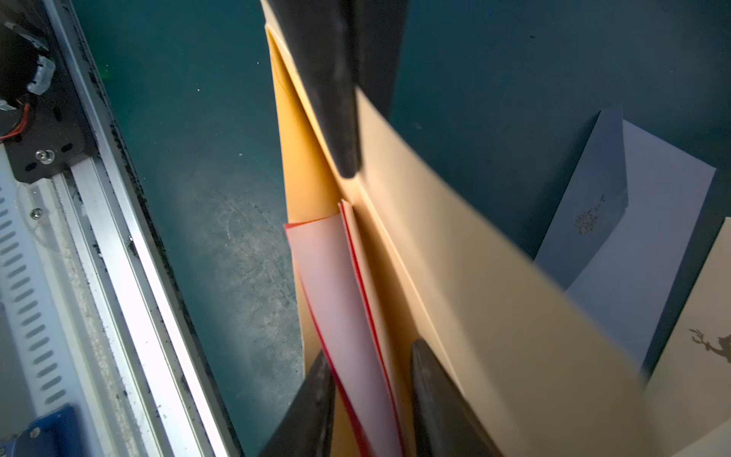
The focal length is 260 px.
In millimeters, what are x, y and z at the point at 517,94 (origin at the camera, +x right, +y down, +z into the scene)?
(150, -110, 253)

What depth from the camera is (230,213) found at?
24.3cm

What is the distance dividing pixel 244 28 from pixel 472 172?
273 mm

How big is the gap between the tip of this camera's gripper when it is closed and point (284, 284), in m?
0.156

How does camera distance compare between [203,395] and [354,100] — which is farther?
[203,395]

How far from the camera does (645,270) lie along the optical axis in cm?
22.7

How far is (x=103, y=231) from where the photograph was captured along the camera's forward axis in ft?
0.792

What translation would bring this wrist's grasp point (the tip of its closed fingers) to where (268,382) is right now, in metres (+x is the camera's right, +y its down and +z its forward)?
(-0.084, 0.084, 0.125)

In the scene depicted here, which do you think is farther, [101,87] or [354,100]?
[101,87]

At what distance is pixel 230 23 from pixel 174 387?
33.2cm

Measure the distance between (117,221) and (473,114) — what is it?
355mm

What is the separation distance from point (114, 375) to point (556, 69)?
0.489 m

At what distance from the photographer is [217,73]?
0.263m

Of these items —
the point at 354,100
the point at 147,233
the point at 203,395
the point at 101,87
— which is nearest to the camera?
the point at 354,100

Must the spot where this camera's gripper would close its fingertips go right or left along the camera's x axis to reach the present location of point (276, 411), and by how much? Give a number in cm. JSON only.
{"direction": "left", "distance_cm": 7.6}

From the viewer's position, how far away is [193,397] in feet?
0.736

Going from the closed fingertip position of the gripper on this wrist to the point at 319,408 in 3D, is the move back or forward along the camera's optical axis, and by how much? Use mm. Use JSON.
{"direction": "back", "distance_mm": 27}

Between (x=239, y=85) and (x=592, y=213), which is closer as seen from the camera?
(x=592, y=213)

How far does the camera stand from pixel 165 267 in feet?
0.778

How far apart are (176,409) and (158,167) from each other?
205 mm

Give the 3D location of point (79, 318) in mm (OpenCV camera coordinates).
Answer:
(-255, 87, 228)

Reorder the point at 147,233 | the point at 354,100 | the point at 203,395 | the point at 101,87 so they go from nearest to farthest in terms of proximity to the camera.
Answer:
1. the point at 354,100
2. the point at 203,395
3. the point at 147,233
4. the point at 101,87

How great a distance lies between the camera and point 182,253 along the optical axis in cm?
23.9

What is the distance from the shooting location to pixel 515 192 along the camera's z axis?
23.9 centimetres

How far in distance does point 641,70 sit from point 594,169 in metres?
0.113

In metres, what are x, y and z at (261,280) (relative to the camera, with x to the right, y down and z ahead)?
(-0.095, 0.055, 0.233)

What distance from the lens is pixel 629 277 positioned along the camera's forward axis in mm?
226
